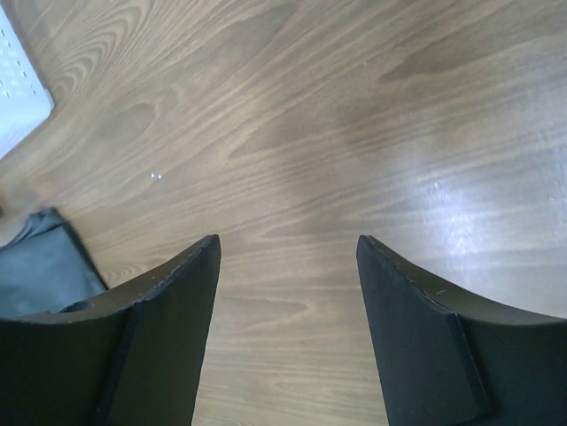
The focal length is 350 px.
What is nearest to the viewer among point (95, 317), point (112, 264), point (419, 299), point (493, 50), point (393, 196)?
point (95, 317)

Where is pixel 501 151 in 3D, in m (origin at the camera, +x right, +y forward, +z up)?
(0.124, 0.195, 0.030)

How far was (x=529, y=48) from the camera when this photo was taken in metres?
0.17

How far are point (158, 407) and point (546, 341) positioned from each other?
8.9cm

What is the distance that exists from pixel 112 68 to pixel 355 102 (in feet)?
0.78

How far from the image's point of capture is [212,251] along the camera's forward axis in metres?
0.14

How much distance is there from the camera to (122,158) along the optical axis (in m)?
0.36

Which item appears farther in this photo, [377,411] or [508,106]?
[377,411]

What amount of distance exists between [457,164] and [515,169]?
0.099ft

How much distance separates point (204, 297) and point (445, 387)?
0.279 feet

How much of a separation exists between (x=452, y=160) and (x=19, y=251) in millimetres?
543

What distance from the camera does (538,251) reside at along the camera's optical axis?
0.21 m

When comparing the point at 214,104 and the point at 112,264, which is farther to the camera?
the point at 112,264

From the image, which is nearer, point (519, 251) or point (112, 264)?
point (519, 251)

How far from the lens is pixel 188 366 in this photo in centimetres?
11.2

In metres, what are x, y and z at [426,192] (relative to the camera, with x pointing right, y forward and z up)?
(0.092, 0.224, 0.008)

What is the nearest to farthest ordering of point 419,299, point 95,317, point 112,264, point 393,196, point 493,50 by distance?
point 95,317 → point 419,299 → point 493,50 → point 393,196 → point 112,264

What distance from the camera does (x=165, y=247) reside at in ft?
1.24

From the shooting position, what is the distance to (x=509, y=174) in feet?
0.65

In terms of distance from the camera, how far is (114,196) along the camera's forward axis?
38.5 centimetres

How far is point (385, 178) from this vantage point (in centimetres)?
23.5

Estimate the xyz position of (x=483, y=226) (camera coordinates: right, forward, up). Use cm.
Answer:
(12.5, 21.6, -1.4)

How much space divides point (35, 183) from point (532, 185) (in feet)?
1.79
